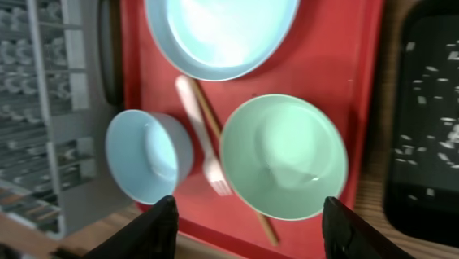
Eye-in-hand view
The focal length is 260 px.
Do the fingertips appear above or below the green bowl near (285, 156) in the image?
Below.
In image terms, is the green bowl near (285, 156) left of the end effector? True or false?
False.
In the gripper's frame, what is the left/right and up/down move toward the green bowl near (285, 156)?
Right 3.8 centimetres, down 9.1 centimetres.
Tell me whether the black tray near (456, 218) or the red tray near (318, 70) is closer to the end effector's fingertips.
The red tray.
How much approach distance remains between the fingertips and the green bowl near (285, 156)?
16.8 centimetres.
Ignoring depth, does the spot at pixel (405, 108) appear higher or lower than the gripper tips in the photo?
Higher.
